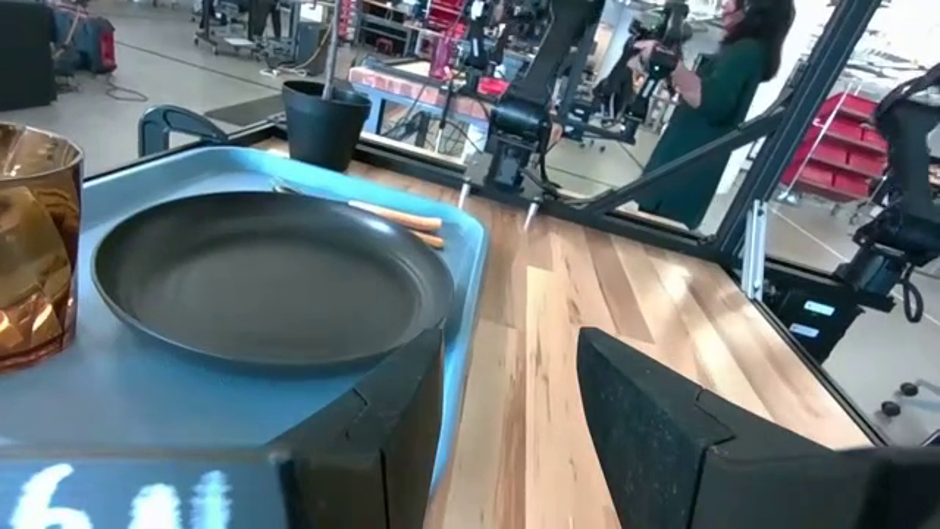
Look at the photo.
depth of the tray at (119,394) (cm): 25.9
pre-approach fingertip alignment for the tray at (119,394) (cm; positive means right and up): (-20.5, -9.8)
